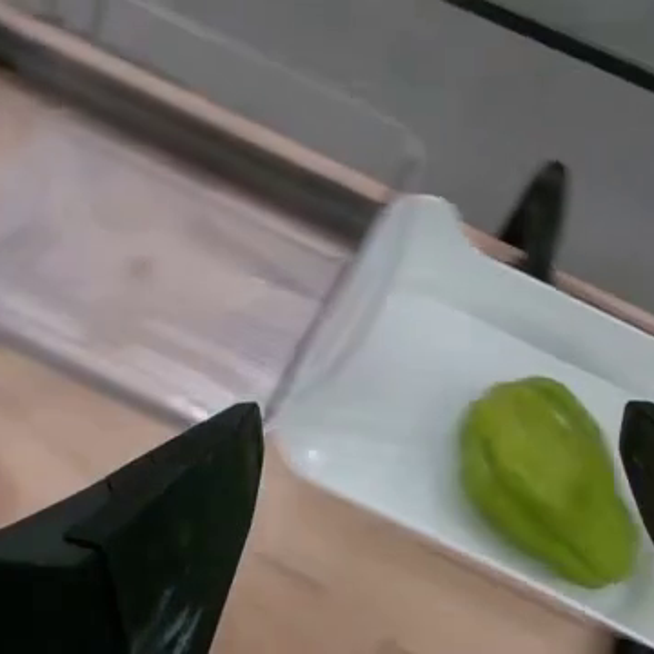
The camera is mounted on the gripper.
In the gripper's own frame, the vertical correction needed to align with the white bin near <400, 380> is 8.1 cm down.
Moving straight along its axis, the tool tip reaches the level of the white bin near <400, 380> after 19.1 cm.
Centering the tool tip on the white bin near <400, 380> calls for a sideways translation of 0.4 cm left.
